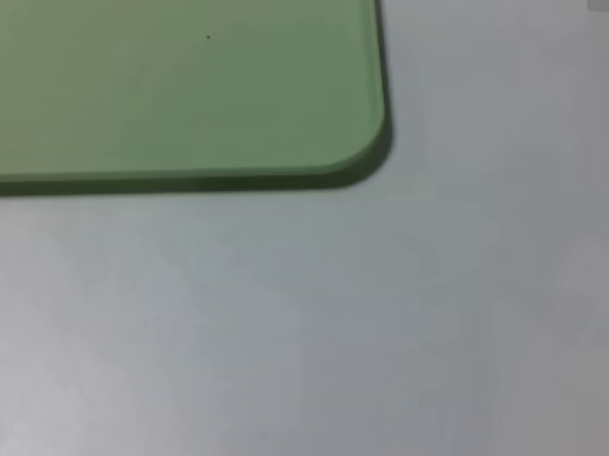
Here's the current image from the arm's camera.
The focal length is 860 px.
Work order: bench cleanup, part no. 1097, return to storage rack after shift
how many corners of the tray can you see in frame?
Just one corner of the tray is in view.

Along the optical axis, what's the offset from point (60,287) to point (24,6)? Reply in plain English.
How much farther point (24,6) is than point (60,287) from the camera: 66 millimetres.

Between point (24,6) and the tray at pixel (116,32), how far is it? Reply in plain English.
The distance from the tray at pixel (116,32) to point (24,6) is 50 millimetres.

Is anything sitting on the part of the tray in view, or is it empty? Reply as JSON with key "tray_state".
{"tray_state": "empty"}

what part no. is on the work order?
Part no. 1097

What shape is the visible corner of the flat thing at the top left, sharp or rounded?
The corner is rounded.

